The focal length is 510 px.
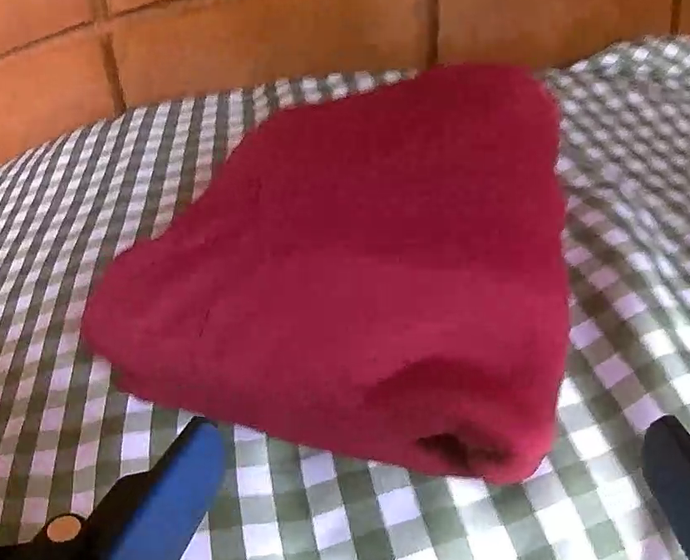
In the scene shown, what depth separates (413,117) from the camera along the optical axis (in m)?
0.272

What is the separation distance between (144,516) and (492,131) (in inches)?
9.34

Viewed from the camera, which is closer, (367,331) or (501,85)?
(367,331)

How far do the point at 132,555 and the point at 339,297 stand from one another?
0.129m

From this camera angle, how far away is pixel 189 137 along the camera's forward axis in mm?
490

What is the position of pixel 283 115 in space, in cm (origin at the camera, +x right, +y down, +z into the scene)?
(-4.3, -10.8, 32.9)

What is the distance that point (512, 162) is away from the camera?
0.774ft

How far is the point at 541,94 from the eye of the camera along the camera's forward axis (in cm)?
30.3

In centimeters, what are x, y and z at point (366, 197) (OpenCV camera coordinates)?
(0.9, -3.7, 22.7)

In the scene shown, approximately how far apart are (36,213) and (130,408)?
0.989 feet

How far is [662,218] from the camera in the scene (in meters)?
0.329

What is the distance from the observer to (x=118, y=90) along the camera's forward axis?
1.834 ft

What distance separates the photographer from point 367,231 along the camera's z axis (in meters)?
0.210

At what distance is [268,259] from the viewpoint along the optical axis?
0.686 ft

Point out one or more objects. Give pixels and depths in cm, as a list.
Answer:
- red garment (348, 266): 19.8 cm

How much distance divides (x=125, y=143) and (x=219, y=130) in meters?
0.107

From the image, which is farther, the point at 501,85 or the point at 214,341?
the point at 501,85
